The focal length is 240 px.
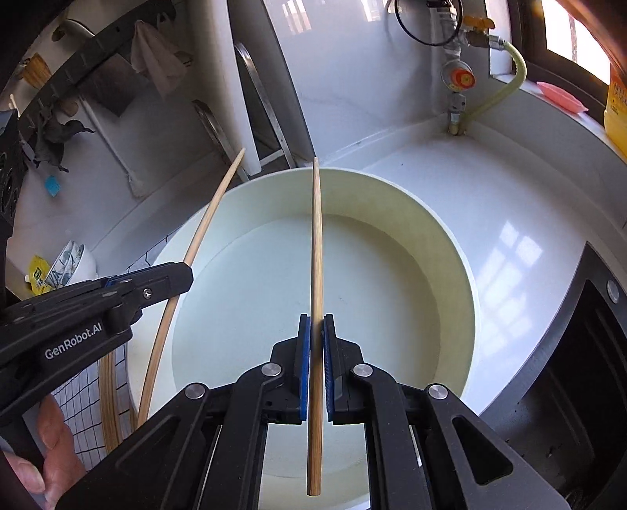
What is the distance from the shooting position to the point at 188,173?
0.447 meters

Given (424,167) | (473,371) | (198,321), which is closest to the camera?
(473,371)

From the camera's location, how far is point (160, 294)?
112 mm

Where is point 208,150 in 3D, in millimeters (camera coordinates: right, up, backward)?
(-230, 252, -441)

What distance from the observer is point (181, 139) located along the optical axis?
15.41 inches

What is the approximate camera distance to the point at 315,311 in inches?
4.88

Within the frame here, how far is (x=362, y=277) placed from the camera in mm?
214

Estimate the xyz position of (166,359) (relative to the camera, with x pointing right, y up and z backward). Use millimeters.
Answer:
(-155, -97, -204)

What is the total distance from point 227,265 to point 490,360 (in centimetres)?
28.9

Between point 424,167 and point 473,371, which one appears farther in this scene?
point 424,167

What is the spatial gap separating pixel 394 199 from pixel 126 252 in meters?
0.528

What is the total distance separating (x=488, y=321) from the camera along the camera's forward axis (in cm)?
18.0

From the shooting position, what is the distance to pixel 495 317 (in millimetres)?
179

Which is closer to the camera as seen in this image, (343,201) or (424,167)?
(343,201)

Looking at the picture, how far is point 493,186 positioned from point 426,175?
108 mm

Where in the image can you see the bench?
[529, 219]

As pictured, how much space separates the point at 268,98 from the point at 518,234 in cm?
36.7

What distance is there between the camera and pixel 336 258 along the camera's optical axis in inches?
9.09
